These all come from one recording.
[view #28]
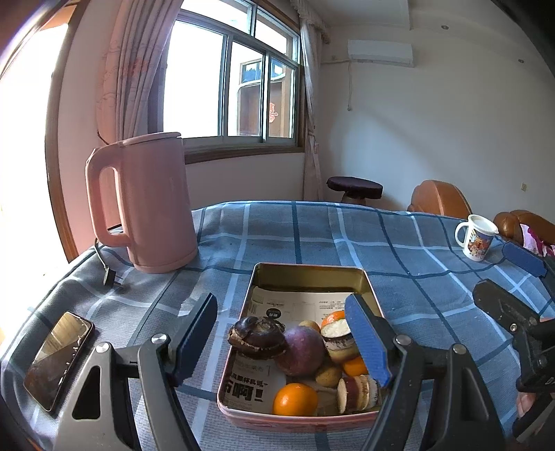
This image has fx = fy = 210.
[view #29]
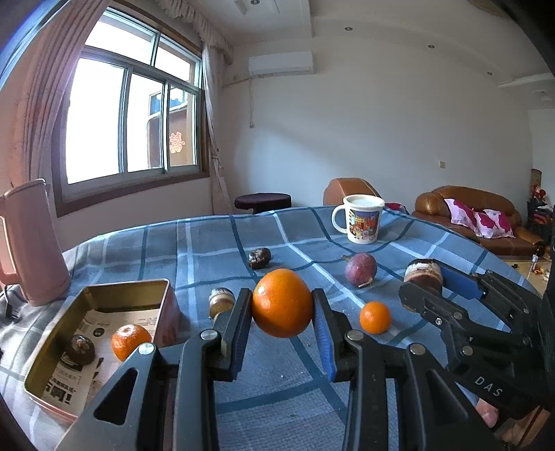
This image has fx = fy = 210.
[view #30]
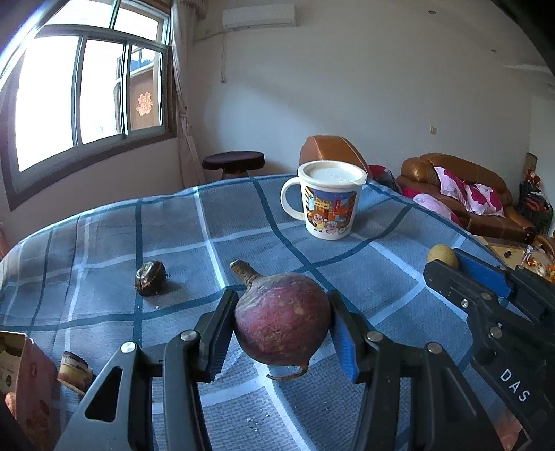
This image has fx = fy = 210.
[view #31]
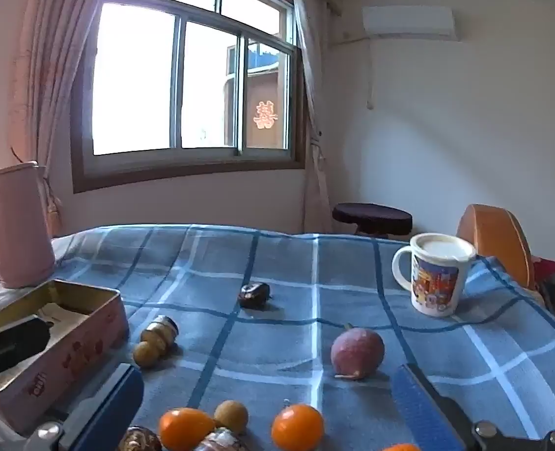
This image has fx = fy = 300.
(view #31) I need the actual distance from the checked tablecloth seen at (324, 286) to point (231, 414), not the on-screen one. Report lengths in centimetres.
Around 28.3 cm
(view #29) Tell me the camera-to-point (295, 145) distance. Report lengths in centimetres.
Around 240.4 cm
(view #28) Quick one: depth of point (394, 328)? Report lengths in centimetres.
Around 22.8 cm
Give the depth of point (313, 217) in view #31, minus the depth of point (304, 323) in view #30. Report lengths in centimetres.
256.4 cm
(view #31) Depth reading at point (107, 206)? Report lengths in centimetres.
Around 124.8 cm
